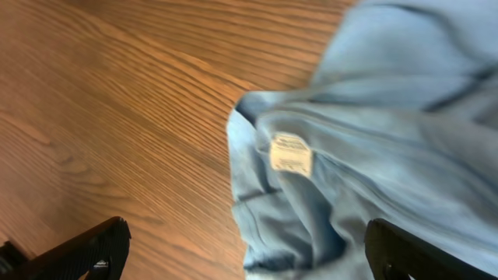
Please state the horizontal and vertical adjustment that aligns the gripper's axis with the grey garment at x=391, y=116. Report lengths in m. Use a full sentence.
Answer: In the gripper's frame, pointing the fingers straight at the grey garment at x=391, y=116 calls for a shift of 0.080 meters right and 0.025 meters up.
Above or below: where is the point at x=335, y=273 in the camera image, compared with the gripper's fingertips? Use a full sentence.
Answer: The point at x=335, y=273 appears below the gripper's fingertips in the camera image.
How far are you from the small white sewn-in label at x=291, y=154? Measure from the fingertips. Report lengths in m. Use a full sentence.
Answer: Distance from the claw tips to the small white sewn-in label at x=291, y=154 is estimated at 0.079 meters.
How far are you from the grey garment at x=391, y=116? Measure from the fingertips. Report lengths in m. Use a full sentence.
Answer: Distance from the claw tips to the grey garment at x=391, y=116 is estimated at 0.104 meters.
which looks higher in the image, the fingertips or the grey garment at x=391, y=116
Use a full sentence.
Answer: In the image, the grey garment at x=391, y=116 appears higher than the fingertips.
